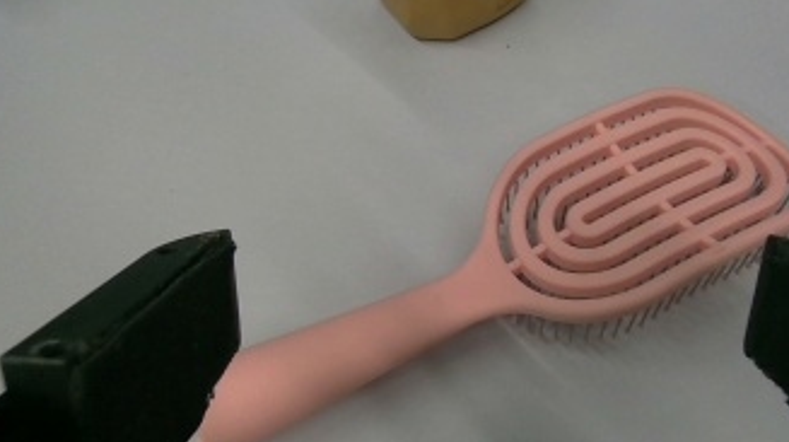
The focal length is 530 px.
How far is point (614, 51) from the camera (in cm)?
25.3
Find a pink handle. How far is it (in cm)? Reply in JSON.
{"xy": [288, 375], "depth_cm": 15.9}
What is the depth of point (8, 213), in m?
0.237
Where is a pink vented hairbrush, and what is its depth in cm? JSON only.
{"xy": [643, 199], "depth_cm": 17.5}
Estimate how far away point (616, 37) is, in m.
0.258
